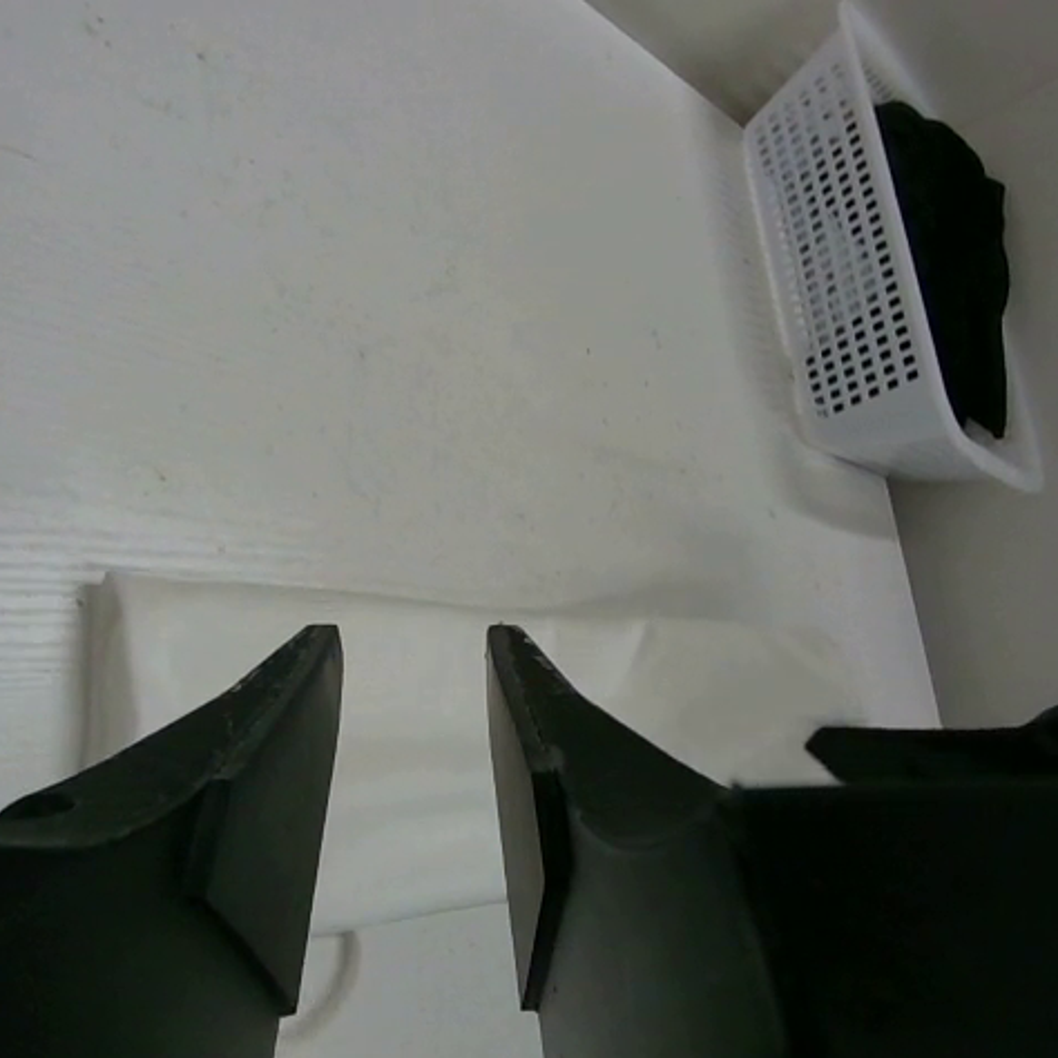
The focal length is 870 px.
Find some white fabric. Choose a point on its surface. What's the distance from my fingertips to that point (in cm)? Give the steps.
Where the fingertips would meet: pixel (408, 645), depth ≈ 14.9 cm
White fabric: pixel (724, 693), depth ≈ 47.4 cm
Forward = object depth − fingertip depth = 47.4 − 14.9 = 32.5 cm
Right of the fingertips ≈ 16.2 cm
Down from the fingertips ≈ 6.3 cm
Straight-line distance = √(forward² + right² + down²) = √(32.5² + 16.2² + 6.3²) = 36.9 cm
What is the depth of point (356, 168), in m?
0.380
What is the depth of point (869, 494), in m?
0.703
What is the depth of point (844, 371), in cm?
60.5
